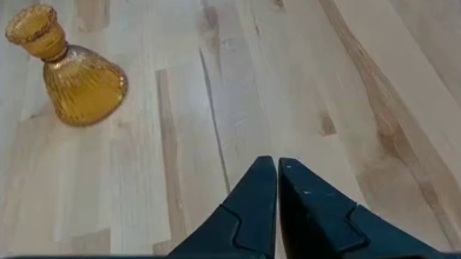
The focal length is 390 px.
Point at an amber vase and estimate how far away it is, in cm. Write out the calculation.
Location: (85, 80)
Edge pixels: (14, 17), (110, 113)
Apparent size = sqrt((110 - 14)**2 + (113 - 17)**2) = 136 px
Real size ~ 10.0 cm
Distance from the camera = focal length * real size / apparent size = 390 * 10.0 / 136 = 28.7 cm
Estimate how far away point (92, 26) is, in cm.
40.1
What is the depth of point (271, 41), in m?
0.342
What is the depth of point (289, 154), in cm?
27.7
